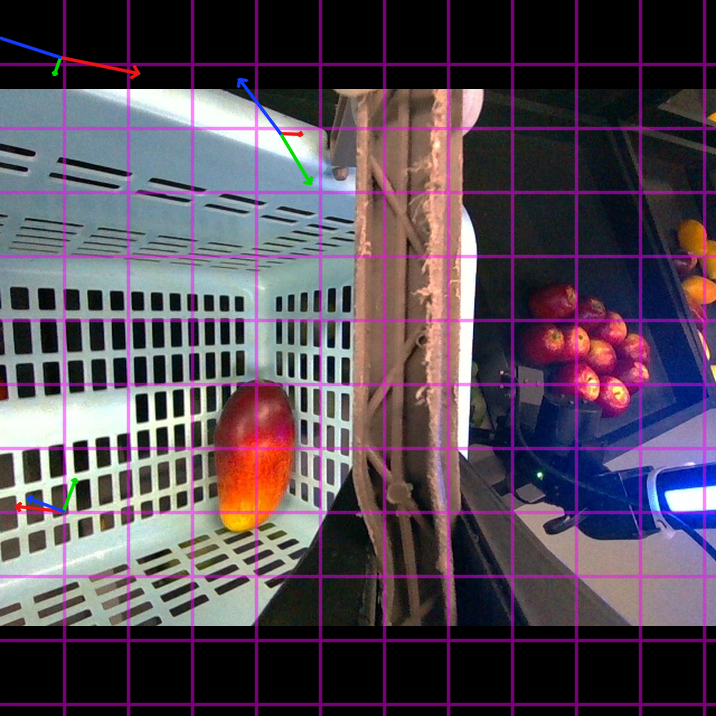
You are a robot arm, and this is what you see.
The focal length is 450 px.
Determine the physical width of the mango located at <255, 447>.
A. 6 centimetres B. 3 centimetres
A
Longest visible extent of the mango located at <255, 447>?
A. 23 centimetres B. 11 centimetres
B
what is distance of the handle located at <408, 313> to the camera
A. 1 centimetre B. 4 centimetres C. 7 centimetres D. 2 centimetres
C
